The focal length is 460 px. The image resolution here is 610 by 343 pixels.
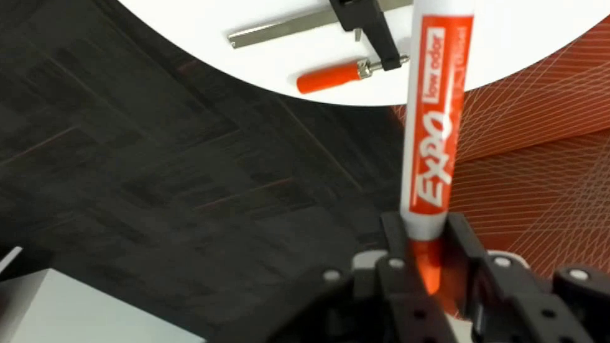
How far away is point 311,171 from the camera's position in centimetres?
193.1

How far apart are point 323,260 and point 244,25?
220.6 cm

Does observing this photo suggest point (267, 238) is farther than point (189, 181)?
Yes

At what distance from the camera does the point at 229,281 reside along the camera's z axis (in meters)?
3.142

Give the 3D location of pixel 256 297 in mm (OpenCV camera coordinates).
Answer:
(-352, 925, 3336)

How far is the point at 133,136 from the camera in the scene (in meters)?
1.982

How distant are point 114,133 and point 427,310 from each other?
207.5 centimetres

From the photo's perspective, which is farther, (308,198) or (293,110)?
(308,198)

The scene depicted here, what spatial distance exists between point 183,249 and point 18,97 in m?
1.233

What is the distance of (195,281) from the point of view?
3236mm

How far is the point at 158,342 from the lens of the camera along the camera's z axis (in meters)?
4.017

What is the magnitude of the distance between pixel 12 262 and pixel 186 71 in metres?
2.613

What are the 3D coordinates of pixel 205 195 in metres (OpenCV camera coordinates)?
(-0.477, 0.118, 2.244)

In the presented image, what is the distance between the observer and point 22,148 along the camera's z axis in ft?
7.306

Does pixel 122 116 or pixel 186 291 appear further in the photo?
pixel 186 291

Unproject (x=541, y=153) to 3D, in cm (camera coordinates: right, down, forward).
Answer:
(52.2, -4.1, 97.4)

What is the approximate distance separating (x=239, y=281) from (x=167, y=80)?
1781 mm

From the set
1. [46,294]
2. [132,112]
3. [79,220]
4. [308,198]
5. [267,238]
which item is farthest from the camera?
[46,294]

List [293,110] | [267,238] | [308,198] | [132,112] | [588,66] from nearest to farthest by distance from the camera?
[588,66]
[293,110]
[132,112]
[308,198]
[267,238]

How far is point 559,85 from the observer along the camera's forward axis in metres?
0.814

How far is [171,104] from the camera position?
1.787 meters

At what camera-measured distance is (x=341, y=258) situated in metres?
2.553

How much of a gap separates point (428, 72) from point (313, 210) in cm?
205.9
